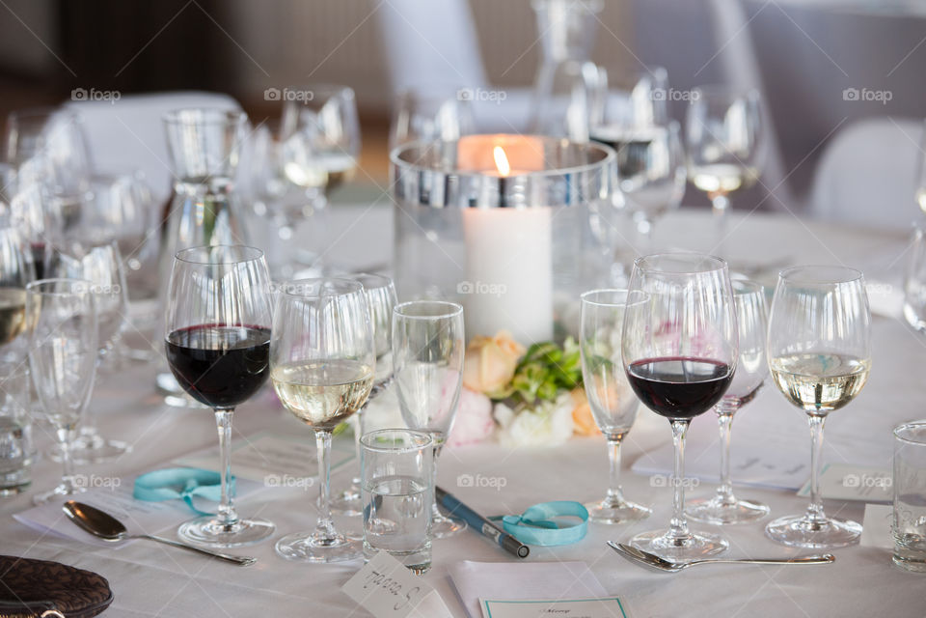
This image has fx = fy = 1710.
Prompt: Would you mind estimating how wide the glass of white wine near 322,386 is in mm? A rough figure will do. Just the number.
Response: 67

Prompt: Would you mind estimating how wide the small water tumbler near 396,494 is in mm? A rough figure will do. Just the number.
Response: 47

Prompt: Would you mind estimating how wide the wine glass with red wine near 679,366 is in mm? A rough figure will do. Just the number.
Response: 76

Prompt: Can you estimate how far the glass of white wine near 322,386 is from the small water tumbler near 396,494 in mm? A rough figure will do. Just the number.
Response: 96

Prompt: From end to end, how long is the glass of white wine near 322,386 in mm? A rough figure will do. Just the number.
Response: 197

